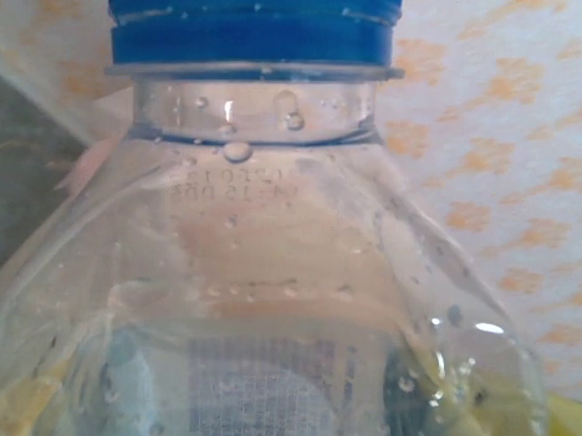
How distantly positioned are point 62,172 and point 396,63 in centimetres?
37.6

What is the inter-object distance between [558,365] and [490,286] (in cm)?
22.7

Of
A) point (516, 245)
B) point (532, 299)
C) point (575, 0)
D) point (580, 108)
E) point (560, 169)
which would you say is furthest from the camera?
point (532, 299)

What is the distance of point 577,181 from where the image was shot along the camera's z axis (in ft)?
1.842

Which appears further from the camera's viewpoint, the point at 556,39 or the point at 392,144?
the point at 392,144

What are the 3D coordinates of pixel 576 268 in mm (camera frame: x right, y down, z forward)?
(364, 64, 656)

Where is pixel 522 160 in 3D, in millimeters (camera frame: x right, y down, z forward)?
(252, -63, 551)

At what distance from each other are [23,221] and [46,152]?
0.299 feet

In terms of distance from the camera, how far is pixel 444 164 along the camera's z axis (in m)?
0.570

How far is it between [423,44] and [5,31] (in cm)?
45.2

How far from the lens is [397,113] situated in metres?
0.531

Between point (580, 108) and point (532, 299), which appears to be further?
point (532, 299)

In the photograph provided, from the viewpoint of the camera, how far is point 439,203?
61.1 centimetres

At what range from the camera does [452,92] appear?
0.505m

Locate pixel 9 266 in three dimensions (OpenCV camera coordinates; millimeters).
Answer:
(-262, 46, 437)

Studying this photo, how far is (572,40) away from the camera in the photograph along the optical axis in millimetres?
452

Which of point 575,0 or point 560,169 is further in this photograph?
point 560,169

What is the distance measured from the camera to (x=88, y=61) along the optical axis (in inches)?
20.93

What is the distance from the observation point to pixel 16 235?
460 millimetres

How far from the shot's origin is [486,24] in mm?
451

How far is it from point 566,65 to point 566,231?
227mm

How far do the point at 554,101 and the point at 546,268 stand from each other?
10.11 inches

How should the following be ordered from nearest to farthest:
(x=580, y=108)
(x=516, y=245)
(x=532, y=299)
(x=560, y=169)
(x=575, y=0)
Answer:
(x=575, y=0) → (x=580, y=108) → (x=560, y=169) → (x=516, y=245) → (x=532, y=299)
